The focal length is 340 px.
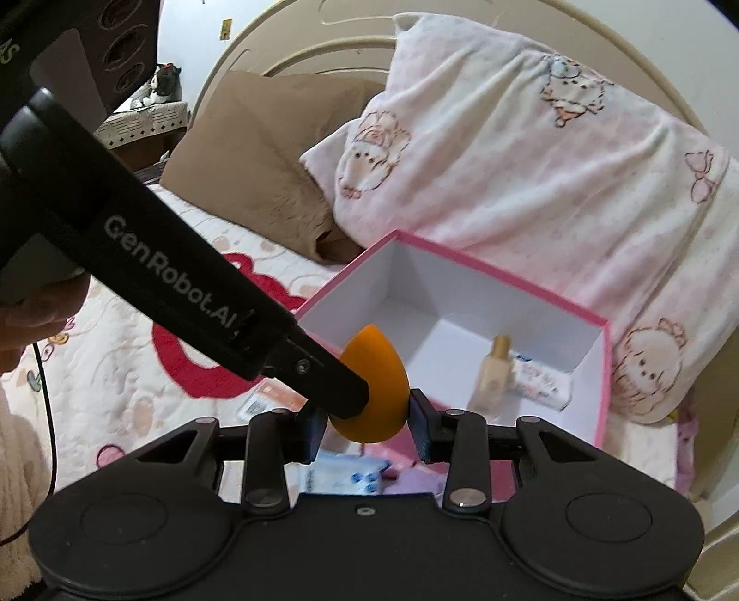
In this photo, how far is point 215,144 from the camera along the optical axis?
2.049 feet

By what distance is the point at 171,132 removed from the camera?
3.833 ft

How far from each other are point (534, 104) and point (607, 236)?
0.182m

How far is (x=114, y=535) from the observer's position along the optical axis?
0.119ft

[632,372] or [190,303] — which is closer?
[190,303]

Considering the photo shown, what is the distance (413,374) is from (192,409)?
25.0 centimetres

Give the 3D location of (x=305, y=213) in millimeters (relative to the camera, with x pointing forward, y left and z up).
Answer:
(509, 93, 165)

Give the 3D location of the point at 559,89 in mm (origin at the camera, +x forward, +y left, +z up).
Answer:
(299, -238, 283)

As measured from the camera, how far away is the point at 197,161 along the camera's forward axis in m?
0.647

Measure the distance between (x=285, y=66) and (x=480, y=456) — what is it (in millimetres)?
884

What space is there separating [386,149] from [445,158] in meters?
0.086

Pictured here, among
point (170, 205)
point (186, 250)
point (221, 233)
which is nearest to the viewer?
point (186, 250)

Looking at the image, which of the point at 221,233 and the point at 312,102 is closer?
the point at 312,102

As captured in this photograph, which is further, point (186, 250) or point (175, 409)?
point (175, 409)

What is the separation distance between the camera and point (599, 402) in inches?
9.92

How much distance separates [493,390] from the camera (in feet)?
1.104

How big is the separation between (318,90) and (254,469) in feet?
2.127

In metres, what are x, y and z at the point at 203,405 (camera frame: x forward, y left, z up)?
(0.335, 0.175, -0.091)

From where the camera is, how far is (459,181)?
0.403 metres

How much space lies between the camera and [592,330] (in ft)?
1.093

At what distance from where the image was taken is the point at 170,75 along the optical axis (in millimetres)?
1043

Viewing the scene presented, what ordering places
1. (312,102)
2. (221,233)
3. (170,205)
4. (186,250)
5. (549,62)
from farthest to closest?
(170,205), (221,233), (312,102), (549,62), (186,250)

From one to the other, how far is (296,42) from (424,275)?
0.654m
